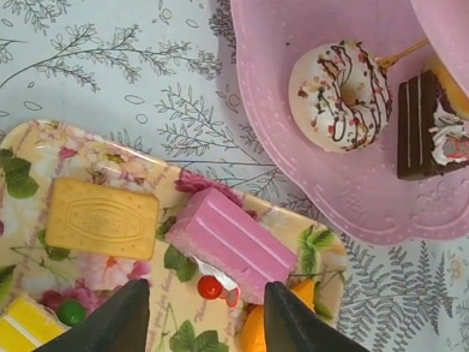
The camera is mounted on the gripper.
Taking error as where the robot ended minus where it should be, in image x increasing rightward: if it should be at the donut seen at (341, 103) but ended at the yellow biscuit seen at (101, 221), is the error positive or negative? Negative.
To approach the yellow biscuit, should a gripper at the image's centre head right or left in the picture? Left.
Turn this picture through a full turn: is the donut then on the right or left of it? Right.
